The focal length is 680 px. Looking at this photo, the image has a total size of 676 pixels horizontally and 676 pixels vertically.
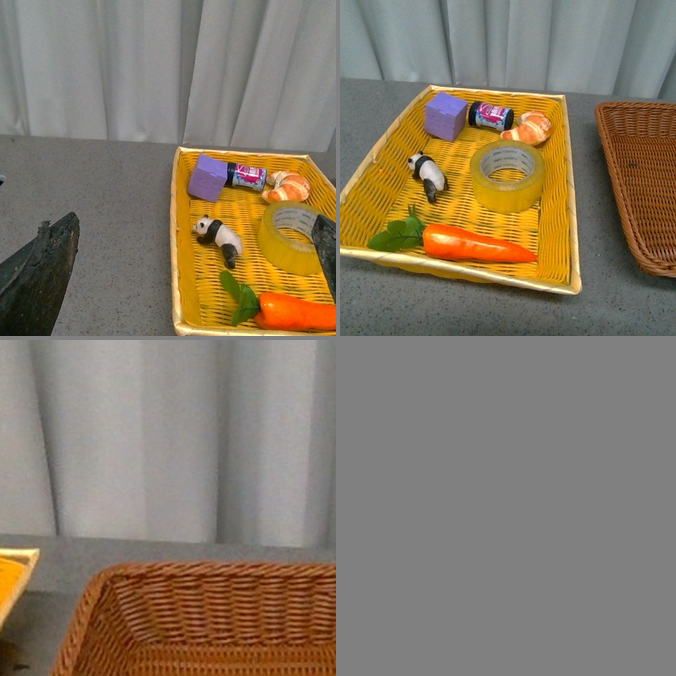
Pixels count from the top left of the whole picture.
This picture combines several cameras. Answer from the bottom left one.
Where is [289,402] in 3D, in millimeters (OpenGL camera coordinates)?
(115, 100, -646)

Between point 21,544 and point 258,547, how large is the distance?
0.25m

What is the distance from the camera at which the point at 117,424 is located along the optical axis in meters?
0.68

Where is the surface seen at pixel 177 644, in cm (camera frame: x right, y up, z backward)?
(0.9, -11.1, -54.5)

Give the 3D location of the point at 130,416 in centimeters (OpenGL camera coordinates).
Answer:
(-3.5, 8.8, -67.2)

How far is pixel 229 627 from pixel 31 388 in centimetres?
31.0

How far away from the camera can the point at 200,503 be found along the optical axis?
2.343ft

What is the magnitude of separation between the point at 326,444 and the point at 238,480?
10.0 cm

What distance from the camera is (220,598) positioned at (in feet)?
1.77

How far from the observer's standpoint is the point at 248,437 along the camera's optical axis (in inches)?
27.00

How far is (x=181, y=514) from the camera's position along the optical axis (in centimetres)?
71.8

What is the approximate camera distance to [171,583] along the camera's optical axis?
0.54m

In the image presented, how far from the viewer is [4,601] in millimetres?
521

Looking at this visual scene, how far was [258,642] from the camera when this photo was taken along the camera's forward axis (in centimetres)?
54.0

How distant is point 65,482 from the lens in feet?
2.40

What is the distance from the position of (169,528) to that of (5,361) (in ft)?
0.76
